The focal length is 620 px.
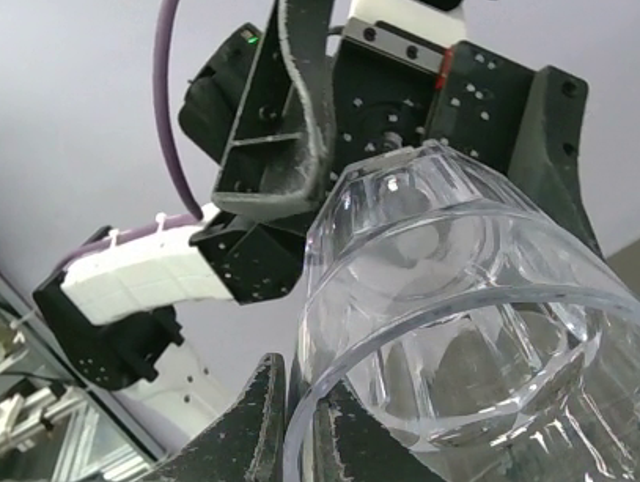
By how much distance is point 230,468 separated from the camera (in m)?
0.079

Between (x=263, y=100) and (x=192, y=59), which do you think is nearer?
(x=263, y=100)

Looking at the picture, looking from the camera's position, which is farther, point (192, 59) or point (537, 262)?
point (192, 59)

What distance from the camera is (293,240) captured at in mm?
359

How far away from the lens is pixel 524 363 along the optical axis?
0.544 feet

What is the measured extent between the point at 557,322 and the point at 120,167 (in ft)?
2.349

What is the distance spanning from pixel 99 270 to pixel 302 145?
334 mm

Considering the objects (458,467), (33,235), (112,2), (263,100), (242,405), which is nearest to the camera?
(242,405)

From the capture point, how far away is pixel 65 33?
2.381 ft

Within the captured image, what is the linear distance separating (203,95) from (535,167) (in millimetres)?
172

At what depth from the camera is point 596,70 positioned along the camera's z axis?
852mm

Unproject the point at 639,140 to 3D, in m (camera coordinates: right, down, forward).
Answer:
(0.463, -0.144, 0.900)

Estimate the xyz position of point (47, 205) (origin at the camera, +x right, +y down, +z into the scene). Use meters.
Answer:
(-0.353, -0.045, 0.801)

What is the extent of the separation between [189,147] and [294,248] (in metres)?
0.446

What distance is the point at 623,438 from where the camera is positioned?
0.148 m

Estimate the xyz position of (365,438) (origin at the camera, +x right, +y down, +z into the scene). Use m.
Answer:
(0.007, 0.030, 0.091)

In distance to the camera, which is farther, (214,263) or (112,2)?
(112,2)

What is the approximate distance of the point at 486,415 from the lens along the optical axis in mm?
166

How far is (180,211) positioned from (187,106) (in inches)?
19.73

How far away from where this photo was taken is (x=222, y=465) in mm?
81

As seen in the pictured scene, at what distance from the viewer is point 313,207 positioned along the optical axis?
0.566 feet

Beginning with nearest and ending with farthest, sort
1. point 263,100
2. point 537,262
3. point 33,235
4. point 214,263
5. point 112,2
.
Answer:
point 537,262 < point 263,100 < point 214,263 < point 112,2 < point 33,235
